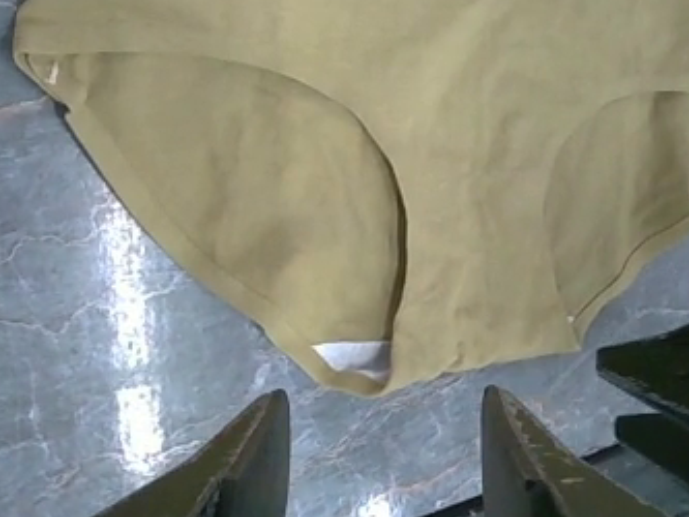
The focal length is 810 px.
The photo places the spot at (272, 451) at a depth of 12 cm.
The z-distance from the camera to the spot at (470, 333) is 35 cm.
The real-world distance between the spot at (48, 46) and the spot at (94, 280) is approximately 7 cm.
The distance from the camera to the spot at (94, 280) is 25 cm.
